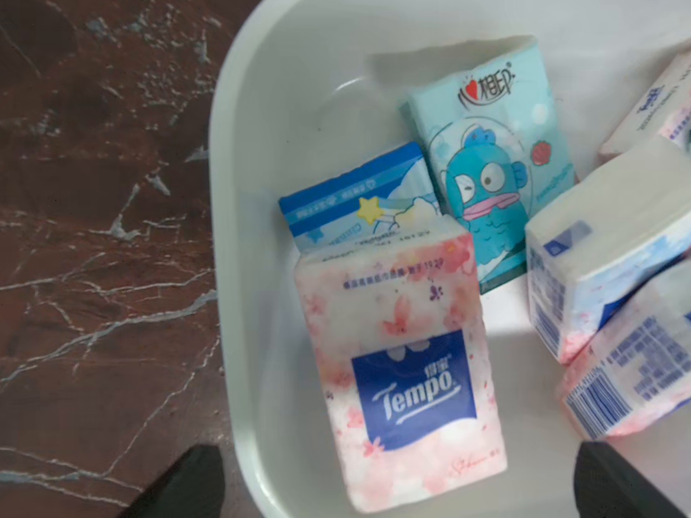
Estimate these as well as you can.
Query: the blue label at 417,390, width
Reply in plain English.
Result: The span of the blue label at 417,390 from edge to edge is 33mm.
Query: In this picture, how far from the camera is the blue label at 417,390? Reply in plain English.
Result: The z-distance from the camera to the blue label at 417,390 is 125mm.
